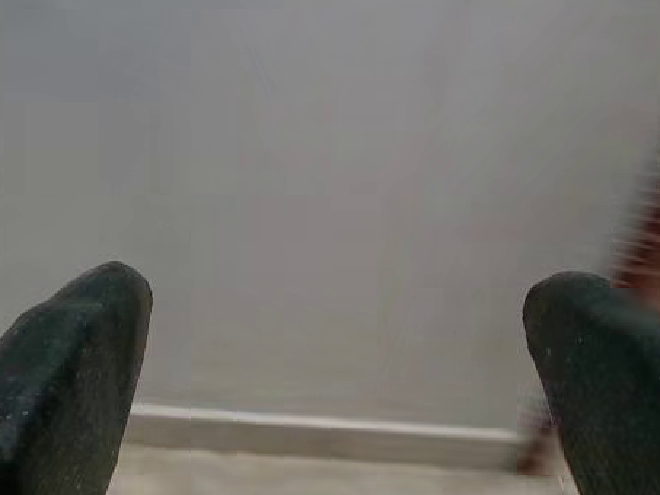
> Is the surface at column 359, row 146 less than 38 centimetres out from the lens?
Nope
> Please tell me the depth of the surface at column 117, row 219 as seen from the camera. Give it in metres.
About 0.725 metres
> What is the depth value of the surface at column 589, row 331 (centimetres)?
About 8.3 centimetres
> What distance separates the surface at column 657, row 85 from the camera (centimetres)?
About 75.6 centimetres
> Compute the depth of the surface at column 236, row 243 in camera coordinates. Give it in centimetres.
About 75.2 centimetres
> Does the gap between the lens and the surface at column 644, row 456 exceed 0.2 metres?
Nope
